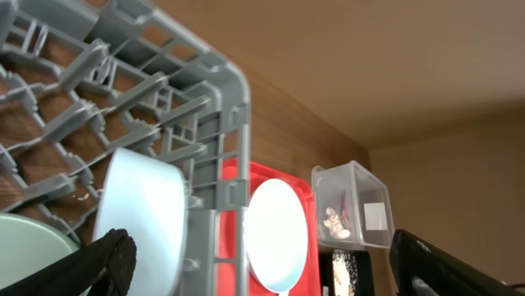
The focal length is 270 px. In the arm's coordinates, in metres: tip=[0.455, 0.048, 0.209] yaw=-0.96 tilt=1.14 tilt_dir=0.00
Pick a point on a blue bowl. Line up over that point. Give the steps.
Blue bowl: at (140, 222)
Going straight down, the gripper lands at: (59, 248)
Gap right in the image ≈ 0.004 m
Gap up in the image ≈ 0.014 m
Image right, in the arm's axes = (cos(yaw), sin(yaw)) = (cos(-0.96), sin(-0.96)) = (0.574, -0.819)
Image up, in the arm's axes = (-sin(yaw), cos(yaw)) = (0.819, 0.574)
Move = gap right × image right + gap up × image up = 0.004 × (0.574, -0.819) + 0.014 × (0.819, 0.574) = (0.014, 0.005) m
Target = tip + move = (0.455, 0.048) + (0.014, 0.005) = (0.469, 0.053) m
Distance to move = √(0.014² + 0.005²) = 0.015 m
Lined up before moving (within 0.02 m)? 0.015 < 0.02, so yes
